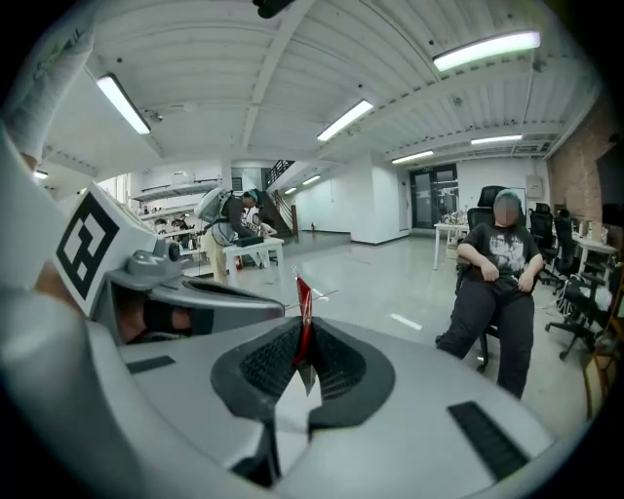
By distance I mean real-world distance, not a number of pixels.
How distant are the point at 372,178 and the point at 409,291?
3349 mm

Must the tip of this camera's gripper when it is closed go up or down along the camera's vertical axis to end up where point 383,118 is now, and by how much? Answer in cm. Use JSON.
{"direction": "up", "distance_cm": 230.5}

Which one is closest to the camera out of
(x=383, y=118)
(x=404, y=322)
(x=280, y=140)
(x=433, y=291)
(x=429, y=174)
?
(x=404, y=322)

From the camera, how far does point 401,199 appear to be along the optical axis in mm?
4489

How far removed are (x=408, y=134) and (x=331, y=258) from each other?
354.6cm

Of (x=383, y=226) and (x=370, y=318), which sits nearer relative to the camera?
(x=370, y=318)

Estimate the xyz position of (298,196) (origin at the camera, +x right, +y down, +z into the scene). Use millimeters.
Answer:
(-579, -2356, 6588)

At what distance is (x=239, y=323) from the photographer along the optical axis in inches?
3.94

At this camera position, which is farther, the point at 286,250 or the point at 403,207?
the point at 403,207

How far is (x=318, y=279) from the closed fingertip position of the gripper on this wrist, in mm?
2214

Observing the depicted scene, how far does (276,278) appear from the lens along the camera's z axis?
2.44 metres

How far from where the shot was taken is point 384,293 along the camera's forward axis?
1628 millimetres

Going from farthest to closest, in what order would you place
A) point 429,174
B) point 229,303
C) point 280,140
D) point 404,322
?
point 429,174, point 280,140, point 404,322, point 229,303

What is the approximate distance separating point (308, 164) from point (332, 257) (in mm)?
3028

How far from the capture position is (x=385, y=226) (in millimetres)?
4225

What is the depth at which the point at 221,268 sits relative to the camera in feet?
4.68

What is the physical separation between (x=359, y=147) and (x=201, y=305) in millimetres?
4646

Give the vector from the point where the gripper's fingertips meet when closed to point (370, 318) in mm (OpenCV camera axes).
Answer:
(572, 623, 1146)

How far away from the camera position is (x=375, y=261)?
2811 mm

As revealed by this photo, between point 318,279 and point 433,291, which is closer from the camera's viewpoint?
point 433,291

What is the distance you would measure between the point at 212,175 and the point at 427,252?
7.49 metres

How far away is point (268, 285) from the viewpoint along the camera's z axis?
2185mm

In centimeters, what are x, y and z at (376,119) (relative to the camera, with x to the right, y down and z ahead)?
(118.4, -231.0, 201.7)

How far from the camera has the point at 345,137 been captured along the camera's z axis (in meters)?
2.77

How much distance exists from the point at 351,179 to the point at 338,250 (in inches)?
92.72

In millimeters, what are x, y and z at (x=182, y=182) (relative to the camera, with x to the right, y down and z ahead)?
(-2359, -1182, 2048)

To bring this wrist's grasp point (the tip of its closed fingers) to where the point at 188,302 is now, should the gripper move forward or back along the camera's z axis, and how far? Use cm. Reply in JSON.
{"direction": "back", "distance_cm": 2.5}
